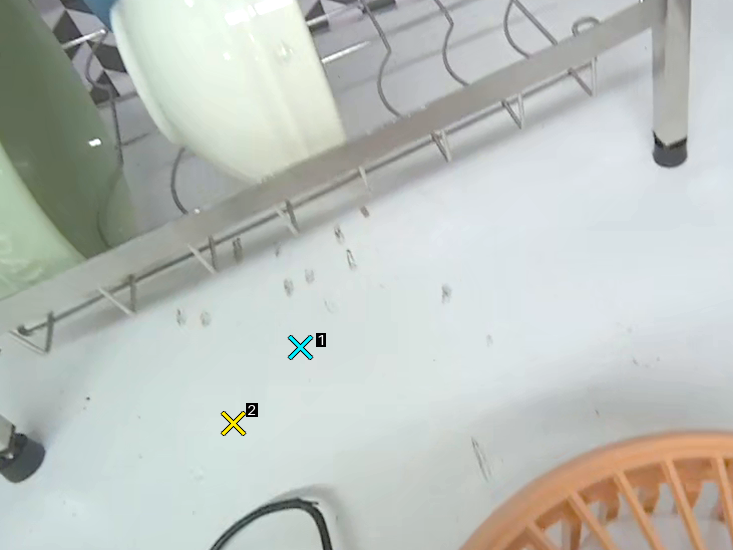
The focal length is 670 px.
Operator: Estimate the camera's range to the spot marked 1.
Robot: 28.8 cm
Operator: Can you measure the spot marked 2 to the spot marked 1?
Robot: 3.8 cm
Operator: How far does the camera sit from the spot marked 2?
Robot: 27.4 cm
